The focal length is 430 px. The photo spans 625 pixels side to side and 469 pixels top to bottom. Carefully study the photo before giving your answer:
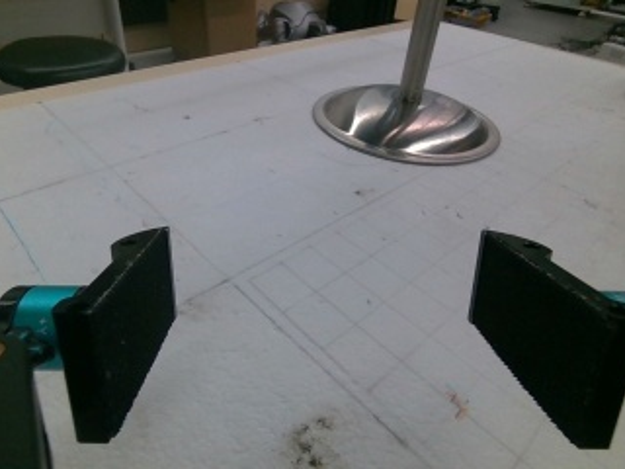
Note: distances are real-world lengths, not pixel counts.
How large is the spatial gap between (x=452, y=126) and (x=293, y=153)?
13.1 centimetres

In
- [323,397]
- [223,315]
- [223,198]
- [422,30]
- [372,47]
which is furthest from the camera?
[372,47]

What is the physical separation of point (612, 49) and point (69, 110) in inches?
129.23

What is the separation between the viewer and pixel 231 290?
18.8cm

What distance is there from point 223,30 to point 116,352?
7.617 ft

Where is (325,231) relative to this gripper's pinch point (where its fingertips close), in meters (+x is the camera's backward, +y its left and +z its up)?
(-0.115, -0.005, 0.009)

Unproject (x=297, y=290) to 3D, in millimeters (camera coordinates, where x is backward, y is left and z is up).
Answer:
(-192, 7, -25)

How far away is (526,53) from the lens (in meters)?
0.567

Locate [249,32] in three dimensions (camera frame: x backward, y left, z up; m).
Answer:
(-2.201, 0.337, 1.062)

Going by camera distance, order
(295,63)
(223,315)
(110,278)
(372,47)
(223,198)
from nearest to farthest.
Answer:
(110,278)
(223,315)
(223,198)
(295,63)
(372,47)

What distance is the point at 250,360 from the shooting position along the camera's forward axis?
0.527 ft

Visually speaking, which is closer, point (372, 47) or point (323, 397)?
point (323, 397)

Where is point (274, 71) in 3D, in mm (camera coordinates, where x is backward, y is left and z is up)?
(-428, 39, 165)

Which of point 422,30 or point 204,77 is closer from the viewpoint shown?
point 422,30

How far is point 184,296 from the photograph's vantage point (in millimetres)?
181

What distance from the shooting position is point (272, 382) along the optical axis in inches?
6.08

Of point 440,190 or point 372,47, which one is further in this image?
point 372,47

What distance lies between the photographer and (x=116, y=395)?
0.069m

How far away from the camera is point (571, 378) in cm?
7.1

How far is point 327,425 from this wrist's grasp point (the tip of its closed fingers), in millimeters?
65

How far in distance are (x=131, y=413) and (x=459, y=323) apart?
0.136 m

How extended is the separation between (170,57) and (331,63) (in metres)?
2.154

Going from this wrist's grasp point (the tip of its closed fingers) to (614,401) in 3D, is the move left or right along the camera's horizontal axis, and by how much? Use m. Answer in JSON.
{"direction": "right", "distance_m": 0.044}

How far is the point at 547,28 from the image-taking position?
3302 mm

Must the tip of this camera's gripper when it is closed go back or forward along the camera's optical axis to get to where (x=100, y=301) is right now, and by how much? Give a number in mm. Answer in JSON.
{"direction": "back", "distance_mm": 49}

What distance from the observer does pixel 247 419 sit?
5.61 inches

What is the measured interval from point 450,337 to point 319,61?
369 mm
